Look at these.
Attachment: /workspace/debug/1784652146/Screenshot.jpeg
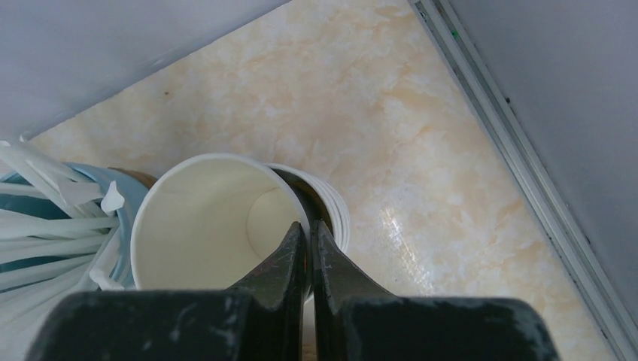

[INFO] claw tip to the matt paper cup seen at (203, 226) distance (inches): 2.8
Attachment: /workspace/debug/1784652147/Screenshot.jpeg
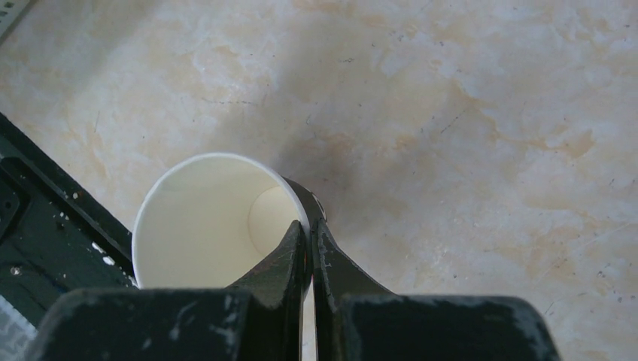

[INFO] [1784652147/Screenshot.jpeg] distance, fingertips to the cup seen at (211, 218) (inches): 2.8
